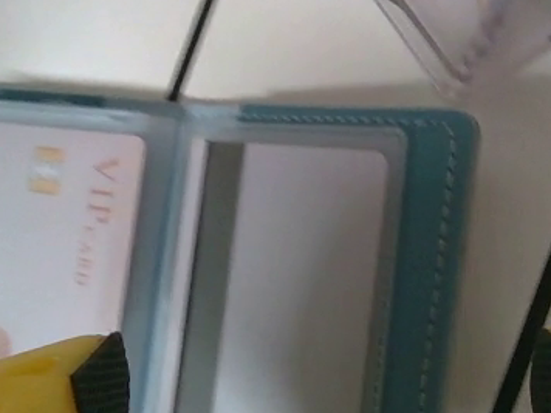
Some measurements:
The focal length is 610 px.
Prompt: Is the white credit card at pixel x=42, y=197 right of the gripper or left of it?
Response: left

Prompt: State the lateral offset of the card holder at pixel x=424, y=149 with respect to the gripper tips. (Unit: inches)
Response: right: 0.8in

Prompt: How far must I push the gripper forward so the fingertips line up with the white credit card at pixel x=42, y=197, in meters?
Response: ~0.063m

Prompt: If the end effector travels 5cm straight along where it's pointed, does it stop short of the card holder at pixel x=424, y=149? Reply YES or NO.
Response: NO

